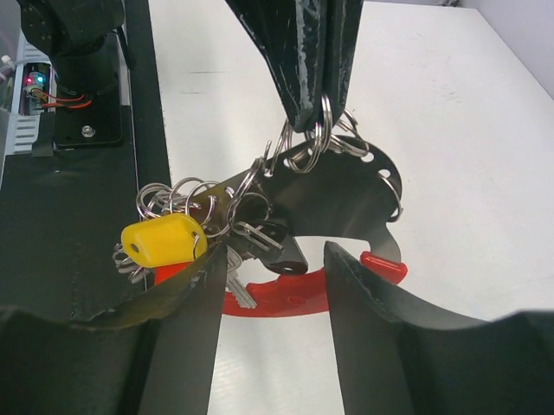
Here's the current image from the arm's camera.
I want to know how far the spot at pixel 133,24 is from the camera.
501 millimetres
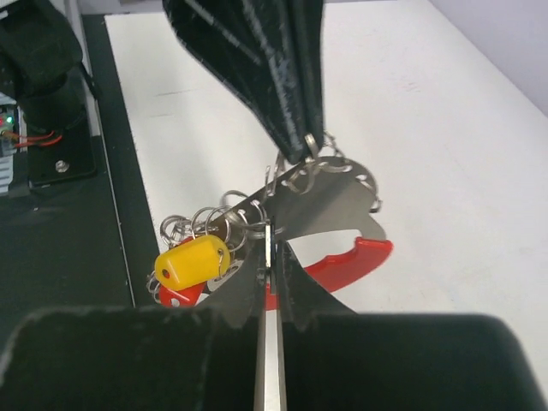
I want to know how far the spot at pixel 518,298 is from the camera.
400 millimetres
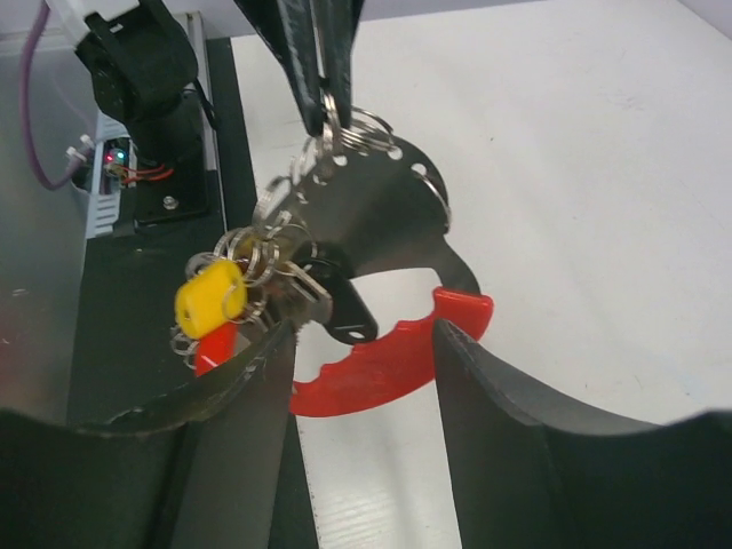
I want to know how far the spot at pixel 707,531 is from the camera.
35 millimetres
